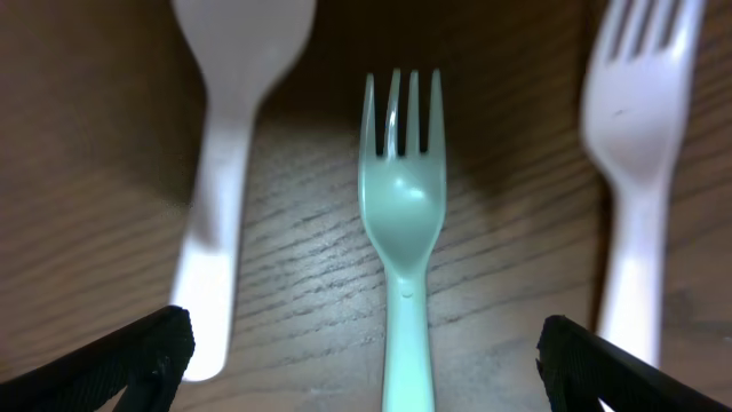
- To list the white plastic utensil near (245, 33) ahead of the white plastic fork near (642, 63) when naming things across the image from one edge to the other, which edge, left or right, do you begin at?
- Left.
- Viewed from the camera, which direction does the white plastic fork near (642, 63) move if it trades places with the white plastic utensil near (245, 33): right or left?
- Left.
